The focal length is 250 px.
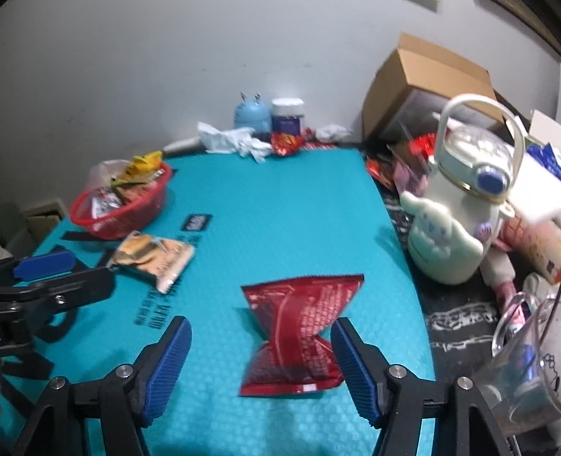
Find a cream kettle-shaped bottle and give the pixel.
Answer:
(458, 216)

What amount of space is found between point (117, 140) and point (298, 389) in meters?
0.744

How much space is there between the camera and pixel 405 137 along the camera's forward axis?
404mm

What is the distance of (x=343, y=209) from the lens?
0.331m

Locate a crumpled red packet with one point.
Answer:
(299, 334)

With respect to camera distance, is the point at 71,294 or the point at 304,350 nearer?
the point at 71,294

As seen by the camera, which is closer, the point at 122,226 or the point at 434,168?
the point at 434,168

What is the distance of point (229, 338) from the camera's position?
200 mm

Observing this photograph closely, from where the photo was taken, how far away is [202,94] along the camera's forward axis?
52.2cm

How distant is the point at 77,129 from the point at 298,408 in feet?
2.852

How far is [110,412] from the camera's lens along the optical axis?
43 millimetres

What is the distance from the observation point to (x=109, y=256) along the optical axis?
0.289m

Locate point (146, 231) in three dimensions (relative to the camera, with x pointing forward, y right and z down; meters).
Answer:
(0.327, -0.193, 0.001)

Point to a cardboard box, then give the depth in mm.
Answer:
(421,82), 302 mm

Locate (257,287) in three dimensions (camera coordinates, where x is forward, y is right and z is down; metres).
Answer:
(0.198, -0.018, 0.048)

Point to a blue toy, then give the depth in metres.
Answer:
[252, 115], 0.492 metres

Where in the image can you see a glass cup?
(539, 359)

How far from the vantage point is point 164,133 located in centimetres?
57.9

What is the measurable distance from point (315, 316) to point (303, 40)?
556 millimetres

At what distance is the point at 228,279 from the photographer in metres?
0.253

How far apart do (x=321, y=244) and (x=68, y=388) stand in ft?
0.875

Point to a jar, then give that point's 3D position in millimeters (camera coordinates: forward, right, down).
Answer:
[287,117], at (501, 18, -238)

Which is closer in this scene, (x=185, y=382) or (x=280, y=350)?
(x=280, y=350)
